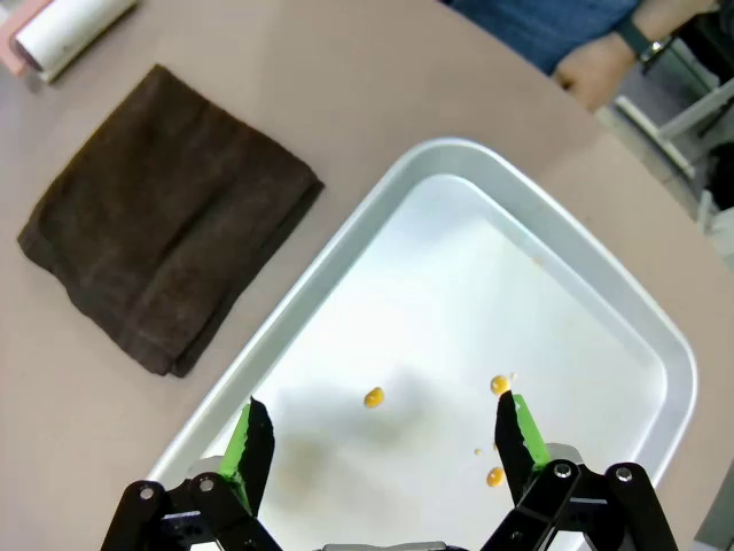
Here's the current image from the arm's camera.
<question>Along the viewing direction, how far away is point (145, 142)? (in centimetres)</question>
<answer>Point (145, 142) sits about 24.5 cm away.</answer>
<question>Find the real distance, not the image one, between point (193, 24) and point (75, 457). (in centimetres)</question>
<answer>Around 33.3 cm, point to point.</answer>
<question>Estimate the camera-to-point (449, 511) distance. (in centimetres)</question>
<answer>Close to 23.6 cm.</answer>
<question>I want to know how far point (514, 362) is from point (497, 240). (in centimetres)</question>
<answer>They're about 8.1 cm apart.</answer>
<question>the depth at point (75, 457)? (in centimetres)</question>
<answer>The camera is 21.1 cm from point (75, 457).</answer>
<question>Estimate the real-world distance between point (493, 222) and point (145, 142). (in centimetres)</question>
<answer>The distance is about 24.3 cm.</answer>
